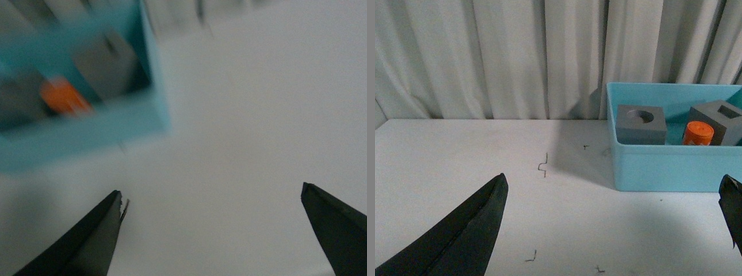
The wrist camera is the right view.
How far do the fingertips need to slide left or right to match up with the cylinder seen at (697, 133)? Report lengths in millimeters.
Right: 188 mm
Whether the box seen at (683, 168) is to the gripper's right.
Yes
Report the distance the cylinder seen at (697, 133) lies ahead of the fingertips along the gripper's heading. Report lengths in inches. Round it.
Approximately 12 in
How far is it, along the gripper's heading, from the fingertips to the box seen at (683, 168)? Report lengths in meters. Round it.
Approximately 0.24 m
